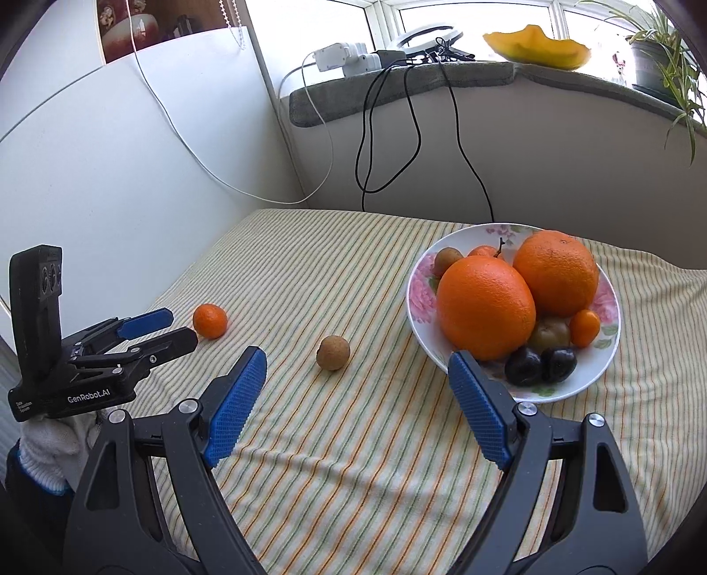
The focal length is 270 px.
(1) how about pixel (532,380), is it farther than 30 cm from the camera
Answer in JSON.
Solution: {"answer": false}
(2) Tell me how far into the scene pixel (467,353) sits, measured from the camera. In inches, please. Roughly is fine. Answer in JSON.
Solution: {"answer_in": 4}
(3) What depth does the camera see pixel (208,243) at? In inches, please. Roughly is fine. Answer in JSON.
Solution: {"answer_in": 17}
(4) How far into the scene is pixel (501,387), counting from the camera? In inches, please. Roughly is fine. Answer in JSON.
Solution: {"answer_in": 3}
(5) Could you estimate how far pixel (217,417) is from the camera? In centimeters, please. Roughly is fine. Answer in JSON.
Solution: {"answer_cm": 7}
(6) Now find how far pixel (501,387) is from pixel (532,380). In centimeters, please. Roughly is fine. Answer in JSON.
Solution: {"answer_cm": 7}
